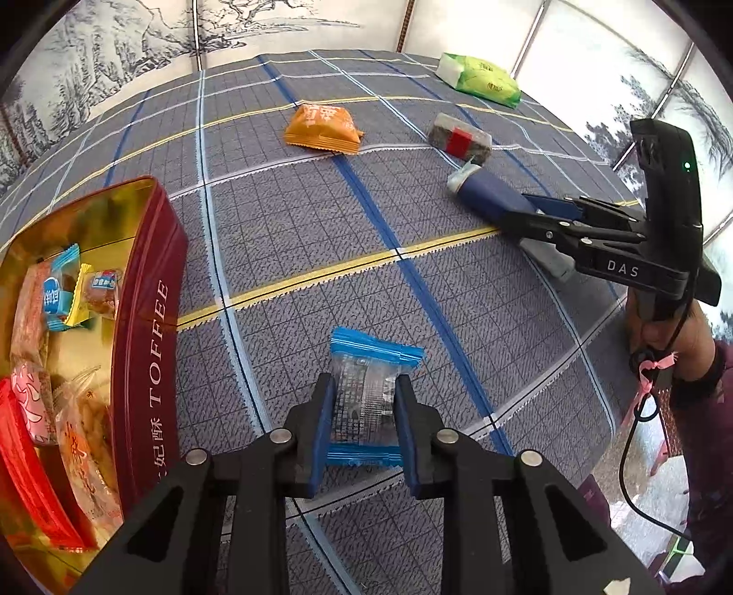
- depth at the spot at 308,244 (cm): 16.0
- true distance the spot at 551,164 to the spot at 308,244 (cm): 34.9
- the spot at 551,164 camera range (cm): 28.2
- direct distance the spot at 265,400–the spot at 255,309 (cm): 4.8
- camera range to the spot at 232,336 (cm): 13.2
- the spot at 265,400 depth estimate (cm): 12.2
- farther item, the spot at 465,276 vs the spot at 255,309: spot at 465,276
